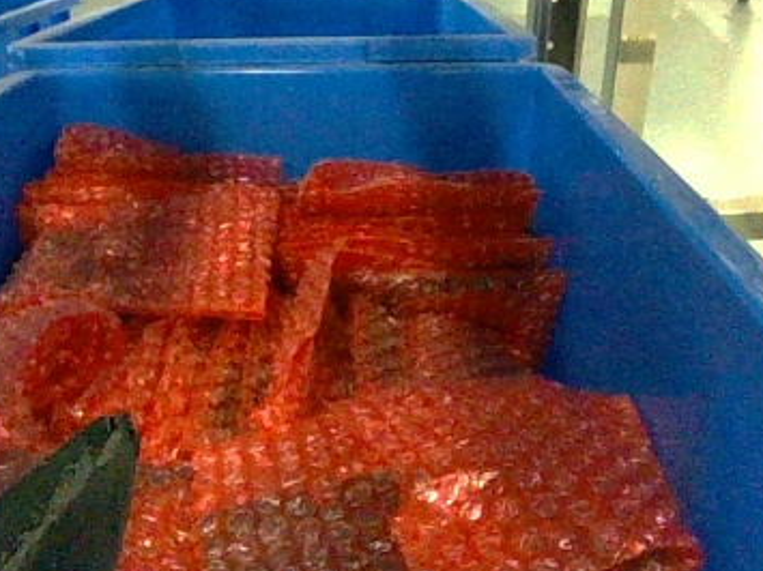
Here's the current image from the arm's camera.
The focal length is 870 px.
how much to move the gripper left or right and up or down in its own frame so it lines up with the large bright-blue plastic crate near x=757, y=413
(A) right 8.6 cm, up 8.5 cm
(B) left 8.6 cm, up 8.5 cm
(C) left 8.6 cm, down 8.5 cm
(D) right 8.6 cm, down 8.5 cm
(D)
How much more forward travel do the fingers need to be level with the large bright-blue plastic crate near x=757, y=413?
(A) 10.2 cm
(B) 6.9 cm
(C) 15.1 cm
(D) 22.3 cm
(A)
